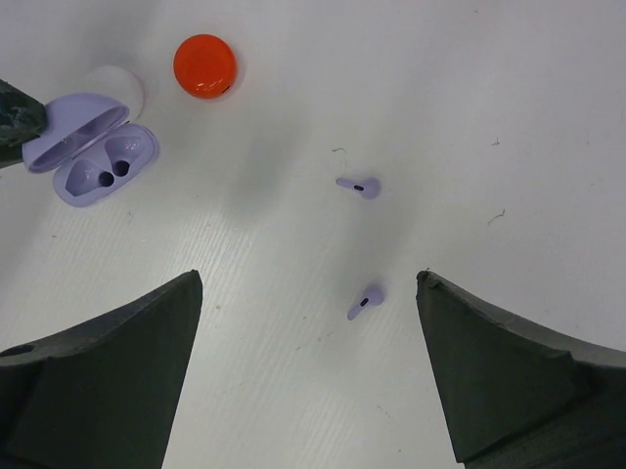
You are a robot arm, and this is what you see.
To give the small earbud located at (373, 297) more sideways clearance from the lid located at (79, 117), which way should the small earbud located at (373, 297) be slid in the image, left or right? right
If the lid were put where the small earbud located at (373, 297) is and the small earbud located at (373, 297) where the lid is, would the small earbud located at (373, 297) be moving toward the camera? yes
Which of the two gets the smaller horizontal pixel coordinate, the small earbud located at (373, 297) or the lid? the lid
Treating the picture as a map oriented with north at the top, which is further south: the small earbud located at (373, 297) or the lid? the small earbud
